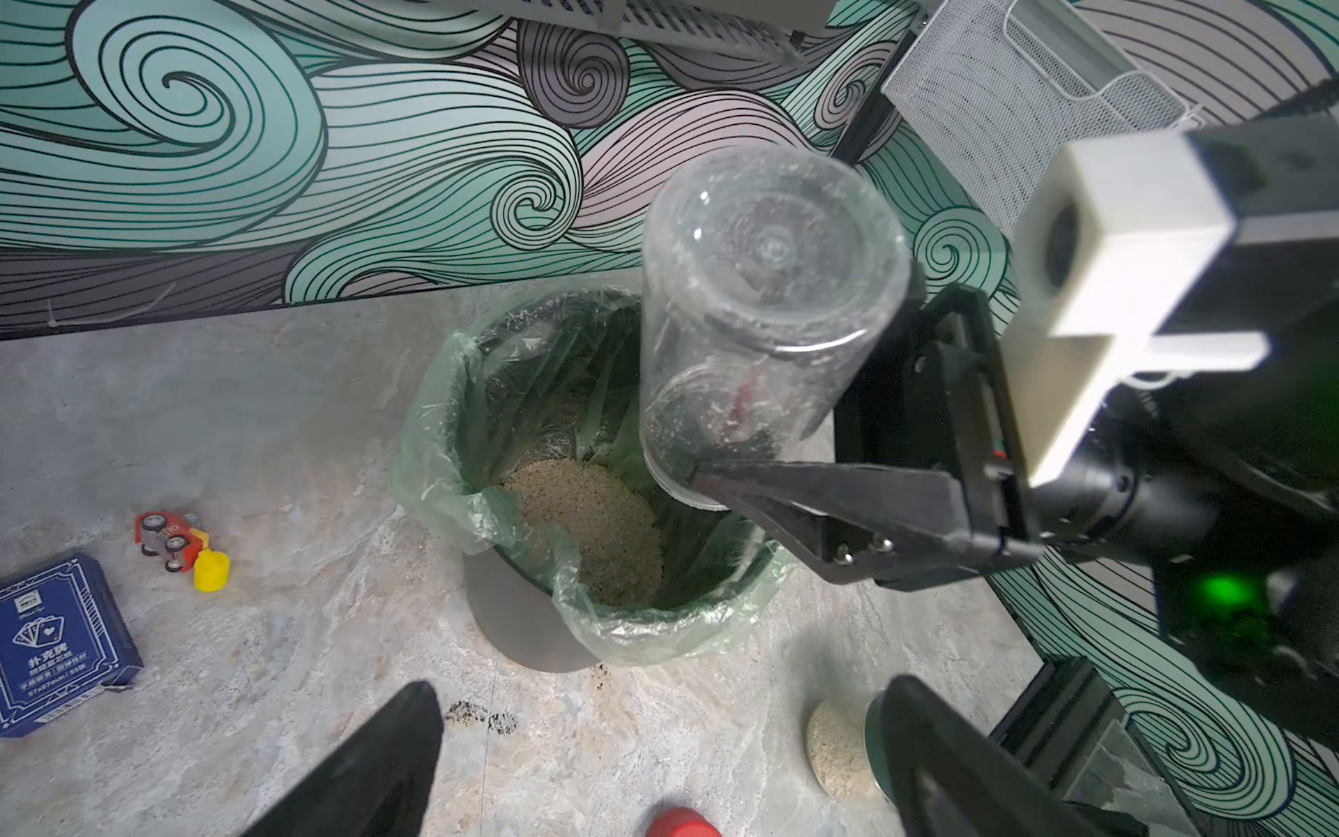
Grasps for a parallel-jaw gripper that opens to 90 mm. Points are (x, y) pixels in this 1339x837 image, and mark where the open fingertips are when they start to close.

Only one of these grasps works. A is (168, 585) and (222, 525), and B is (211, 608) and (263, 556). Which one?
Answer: A

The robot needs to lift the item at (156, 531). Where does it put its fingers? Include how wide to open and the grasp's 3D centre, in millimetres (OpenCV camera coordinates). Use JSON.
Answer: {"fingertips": [[156, 582], [221, 525]], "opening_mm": 49, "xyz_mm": [-364, 91, 363]}

